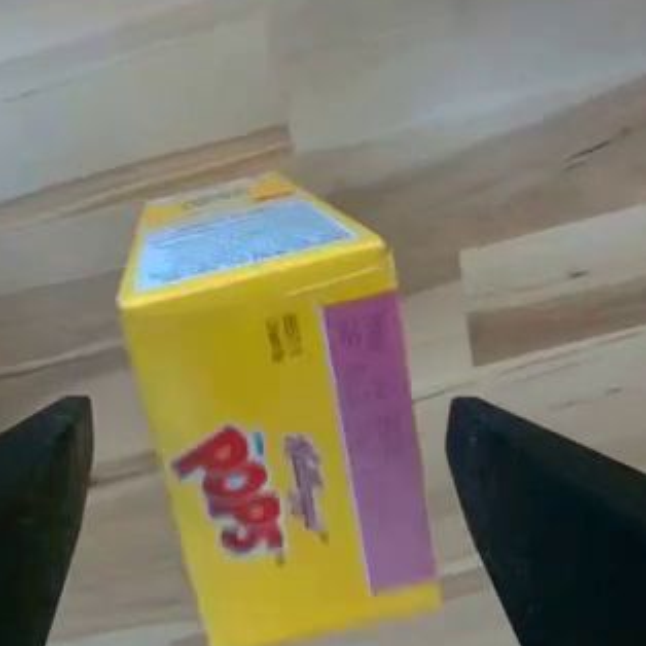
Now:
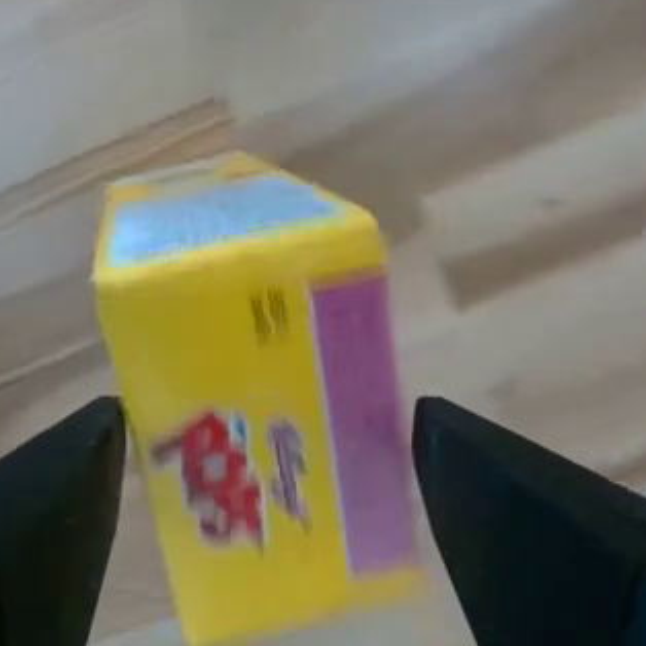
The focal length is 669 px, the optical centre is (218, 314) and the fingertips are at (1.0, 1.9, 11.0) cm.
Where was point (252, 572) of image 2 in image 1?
[273, 583]
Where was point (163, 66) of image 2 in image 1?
[234, 87]
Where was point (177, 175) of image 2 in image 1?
[214, 196]
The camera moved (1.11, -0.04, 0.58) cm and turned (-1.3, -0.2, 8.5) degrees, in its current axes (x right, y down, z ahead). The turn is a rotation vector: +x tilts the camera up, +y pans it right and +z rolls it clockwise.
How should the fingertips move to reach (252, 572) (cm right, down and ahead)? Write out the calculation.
Match in image 1: (273, 583)
Lens distortion: small
Corrected for the turn = (273, 583) rotated by (1.3, 0.2, -8.5) degrees = (313, 555)
Shift in x = 313 - 252 = 61 px
Pixels from centre = 313 - 218 = 95 px
Depth = (focal length * move right - pixels from centre * move ahead) / shift = (669 * 1.11 - 95 * 0.58) / 61 = (742.59 - 55.1) / 61 = 687.49 / 61 = 11.3 cm
Right of the camera = (x - centre x) * depth / focal length = (252 - 218) * 11.3 / 669 = 0.6 cm
Down from the camera = (y - centre y) * depth / focal length = (572 - 314) * 11.3 / 669 = 4.4 cm
From the fingertips = (right, down, depth) - fingertips = (0.6, 4.4, 11.3) - (1.0, 1.9, 11.0) = (-0.4, 2.5, 0.3) cm
Would closing now pinch that exact spot? no
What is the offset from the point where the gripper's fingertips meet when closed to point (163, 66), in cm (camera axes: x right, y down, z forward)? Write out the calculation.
Match in image 1: (234, 87)
Lens distortion: small
Corrected for the turn = (234, 87) rotated by (1.3, 0.2, -8.5) degrees = (201, 70)
Shift in x = 201 - 163 = 38 px
Pixels from centre = 201 - 218 = -17 px
Depth = (focal length * move right - pixels from centre * move ahead) / shift = (669 * 1.11 - (-17) * 0.58) / 38 = (742.59 - (-9.86)) / 38 = 752.45 / 38 = 19.8 cm
Right of the camera = (x - centre x) * depth / focal length = (163 - 218) * 19.8 / 669 = -1.6 cm
Down from the camera = (y - centre y) * depth / focal length = (66 - 314) * 19.8 / 669 = -7.3 cm
From the fingertips = (right, down, depth) - fingertips = (-1.6, -7.3, 19.8) - (1.0, 1.9, 11.0) = (-2.6, -9.2, 8.8) cm
Would closing now pinch that exact spot? no
